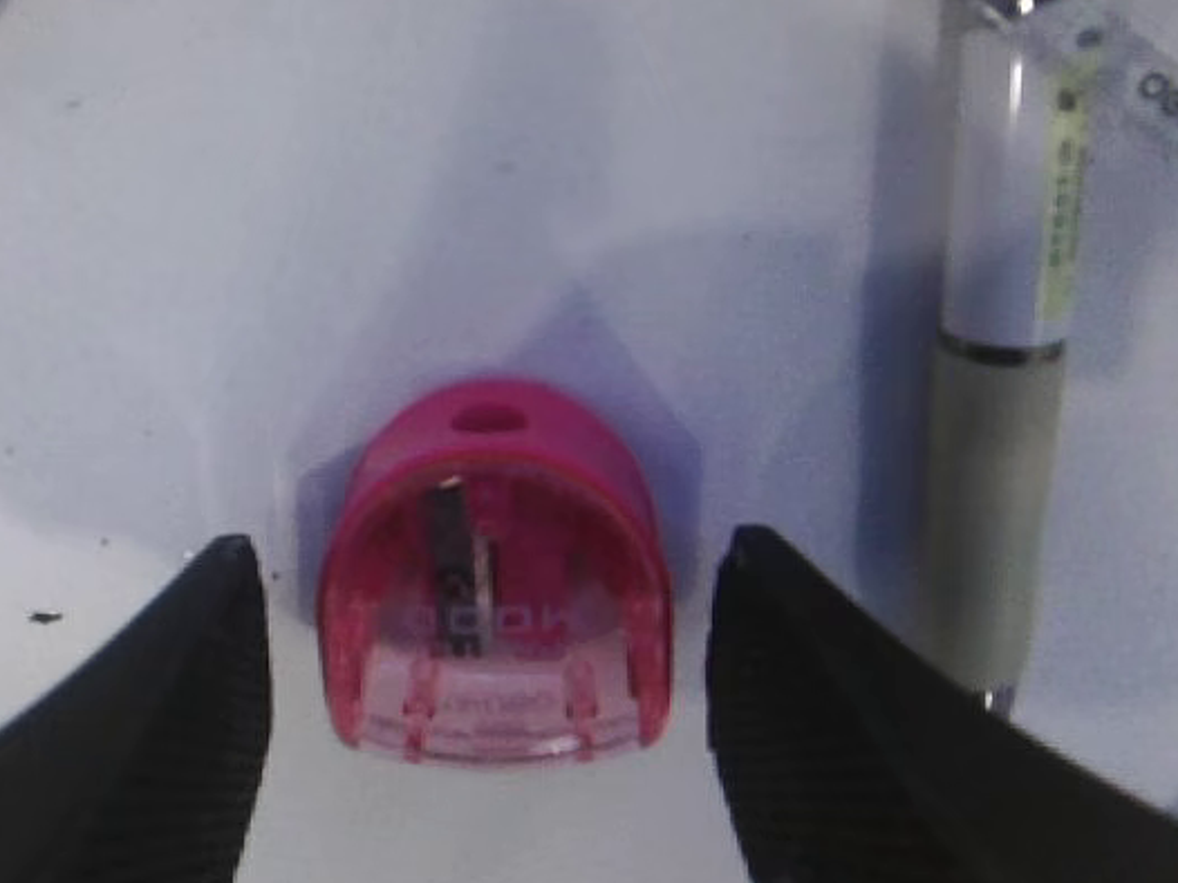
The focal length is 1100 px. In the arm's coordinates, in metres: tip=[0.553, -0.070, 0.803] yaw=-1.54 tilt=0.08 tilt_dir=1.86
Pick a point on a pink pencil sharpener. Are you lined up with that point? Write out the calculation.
Pink pencil sharpener: pixel (496, 592)
Spot straight below the gripper: (481, 562)
Error right in the image ≈ 0.002 m
Error up in the image ≈ 0.002 m
Image right, in the arm's axes = (cos(yaw), sin(yaw)) = (cos(-1.54), sin(-1.54)) = (0.031, -1.000)
Image up, in the arm's axes = (-sin(yaw), cos(yaw)) = (1.000, 0.031)
Move = error right × image right + error up × image up = 0.002 × (0.031, -1.000) + 0.002 × (1.000, 0.031) = (0.002, -0.002) m
Target = tip + move = (0.553, -0.070) + (0.002, -0.002) = (0.555, -0.072) m
Distance to move = √(0.002² + (-0.002)²) = 0.003 m
Lined up (within 0.02 m)? 0.003 < 0.02, so yes
